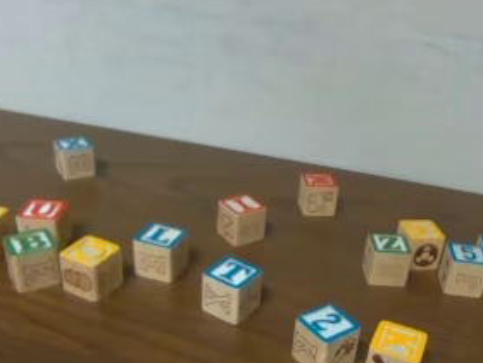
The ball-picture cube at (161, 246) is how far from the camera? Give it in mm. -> Approx. 394 mm.
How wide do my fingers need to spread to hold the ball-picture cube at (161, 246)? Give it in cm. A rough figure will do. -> Approx. 4 cm.
